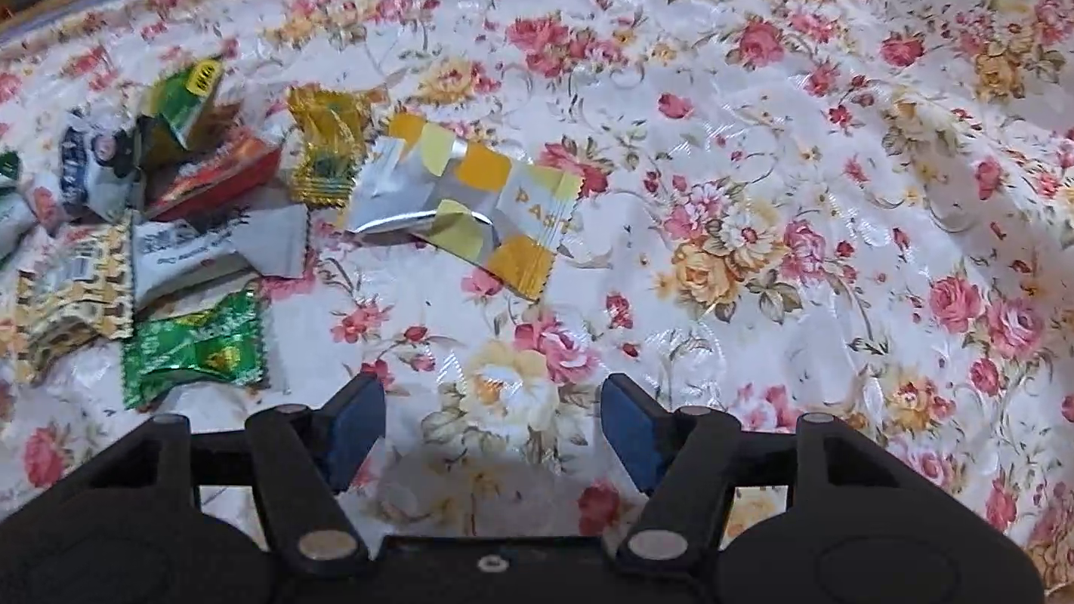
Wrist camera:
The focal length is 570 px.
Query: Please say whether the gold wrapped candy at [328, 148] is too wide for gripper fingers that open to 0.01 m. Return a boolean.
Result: True
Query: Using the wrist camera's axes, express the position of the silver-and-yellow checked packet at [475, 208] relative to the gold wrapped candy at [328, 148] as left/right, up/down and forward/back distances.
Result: Right by 0.055 m, down by 0.024 m, back by 0.013 m.
